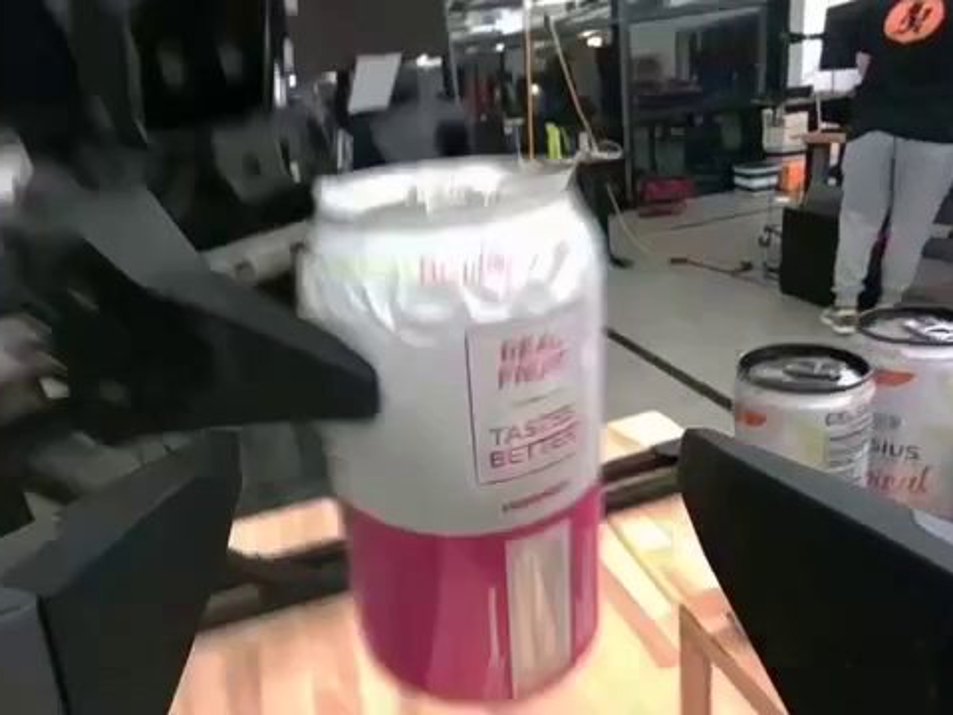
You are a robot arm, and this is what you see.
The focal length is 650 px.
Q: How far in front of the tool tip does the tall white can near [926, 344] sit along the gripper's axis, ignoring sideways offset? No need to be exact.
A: about 0.19 metres
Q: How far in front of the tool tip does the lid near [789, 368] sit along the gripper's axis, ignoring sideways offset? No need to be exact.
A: about 0.18 metres
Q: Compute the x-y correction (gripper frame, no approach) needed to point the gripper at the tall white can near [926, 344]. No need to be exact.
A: right 0.23 metres and down 0.05 metres
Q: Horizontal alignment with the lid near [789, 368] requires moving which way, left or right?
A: right
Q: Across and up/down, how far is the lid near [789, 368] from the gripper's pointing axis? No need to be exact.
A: right 0.16 metres and down 0.06 metres
